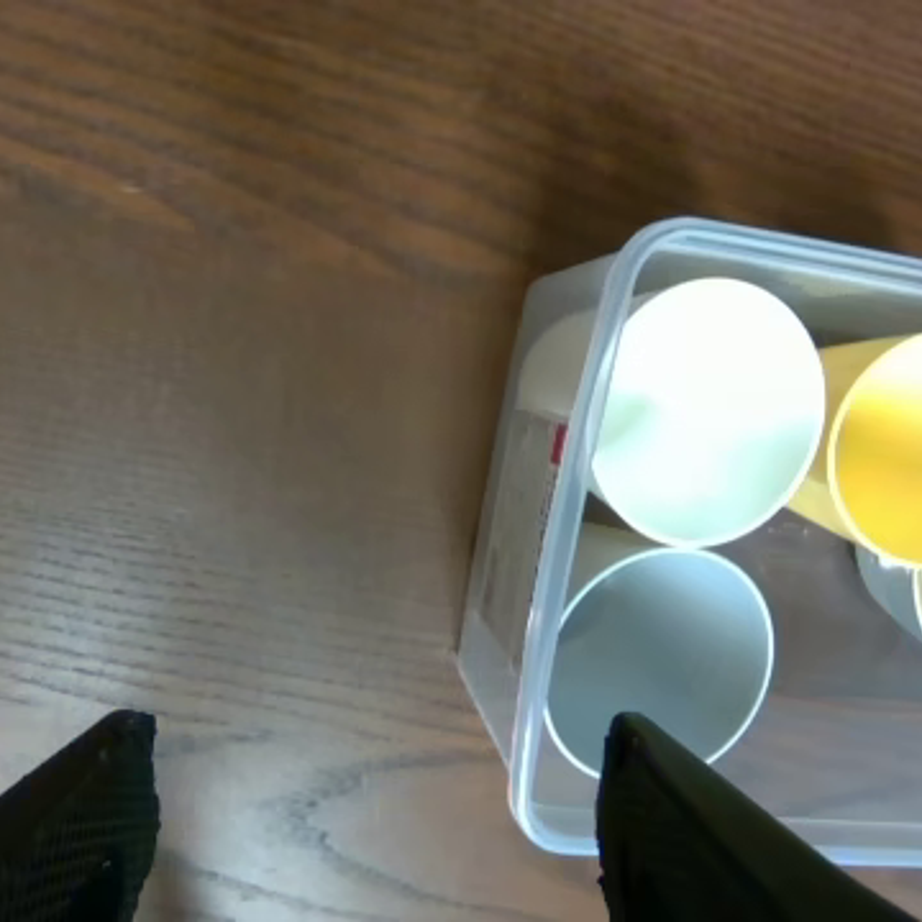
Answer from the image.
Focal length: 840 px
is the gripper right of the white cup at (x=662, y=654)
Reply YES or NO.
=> NO
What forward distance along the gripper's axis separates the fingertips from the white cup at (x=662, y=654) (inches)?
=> Around 6 inches to go.
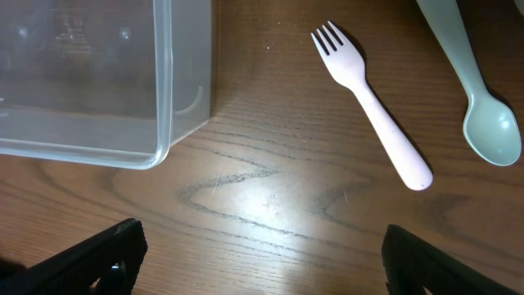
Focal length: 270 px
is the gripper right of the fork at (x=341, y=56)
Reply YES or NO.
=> NO
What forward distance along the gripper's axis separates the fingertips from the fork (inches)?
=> Around 6 inches to go.
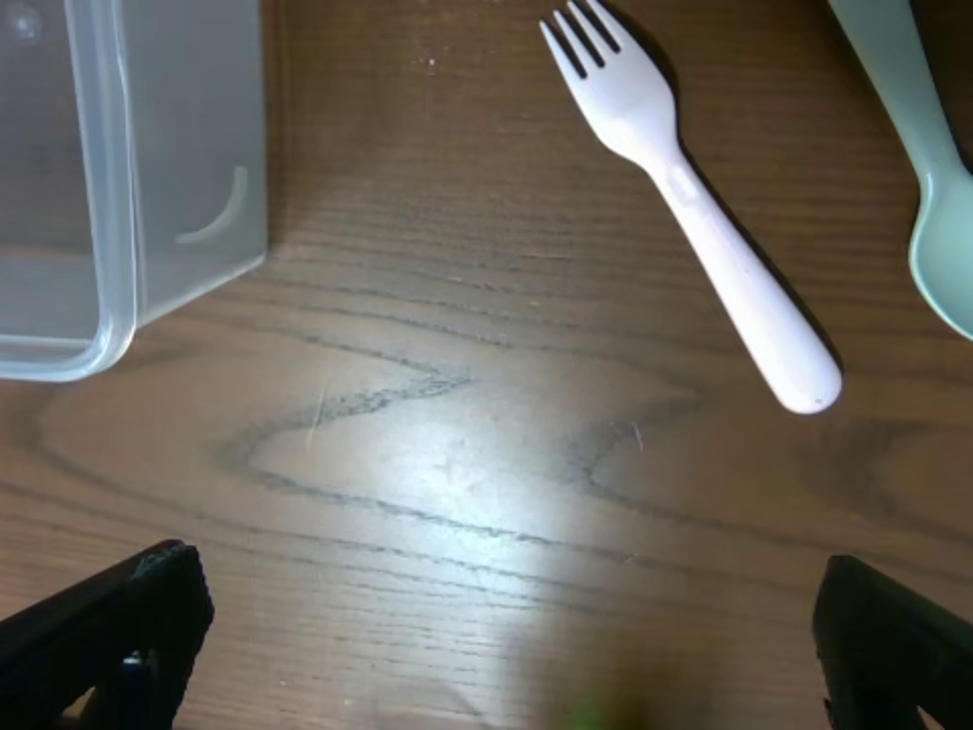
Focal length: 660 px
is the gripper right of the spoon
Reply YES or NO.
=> NO
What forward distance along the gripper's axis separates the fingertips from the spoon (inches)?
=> Around 5 inches to go.
